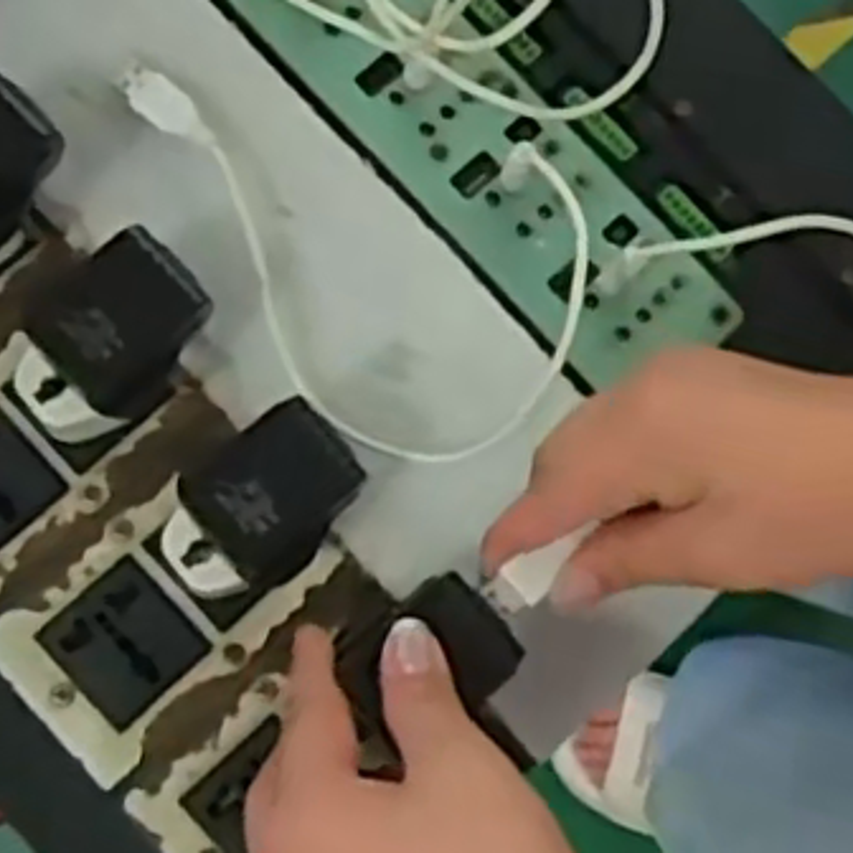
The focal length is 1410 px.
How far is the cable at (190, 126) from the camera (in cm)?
47.8
